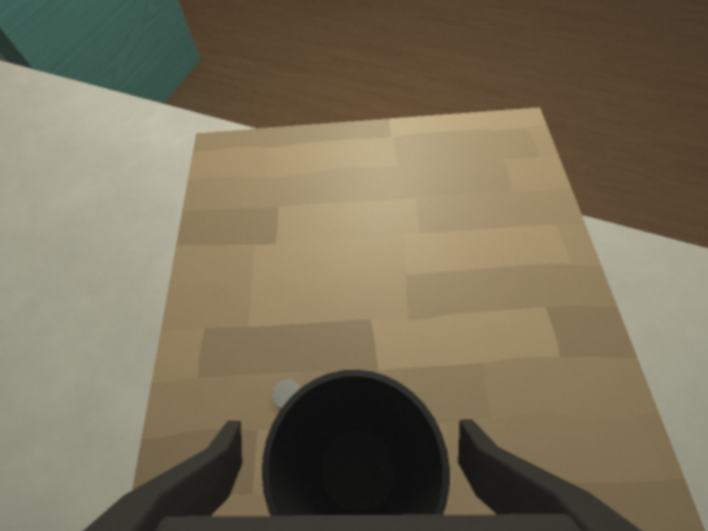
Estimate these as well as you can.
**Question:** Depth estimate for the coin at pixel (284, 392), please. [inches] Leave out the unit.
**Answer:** 11.2

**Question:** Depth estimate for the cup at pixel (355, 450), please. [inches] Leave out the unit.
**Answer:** 10.4

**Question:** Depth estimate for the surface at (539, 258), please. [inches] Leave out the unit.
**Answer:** 13.3

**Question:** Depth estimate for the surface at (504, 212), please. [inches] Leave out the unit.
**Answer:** 14.2

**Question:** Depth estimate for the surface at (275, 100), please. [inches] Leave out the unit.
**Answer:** 56.8

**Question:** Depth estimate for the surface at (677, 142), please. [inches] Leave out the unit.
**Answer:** 50.9

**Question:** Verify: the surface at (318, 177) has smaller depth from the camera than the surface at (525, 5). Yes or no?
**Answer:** yes

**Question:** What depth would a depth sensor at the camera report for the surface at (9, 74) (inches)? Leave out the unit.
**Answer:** 18.9

